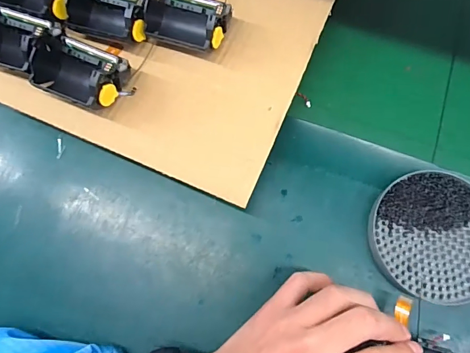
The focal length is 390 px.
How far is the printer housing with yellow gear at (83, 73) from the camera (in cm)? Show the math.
Endpoints: (30, 53), (131, 93)
Actual size ≈ 9.5 cm
Size in pixels = √((131 - 30)² + (93 - 53)²) = 109 px
Depth = focal length × actual size / size in pixels = 390 × 9.5 / 109 = 34.0 cm
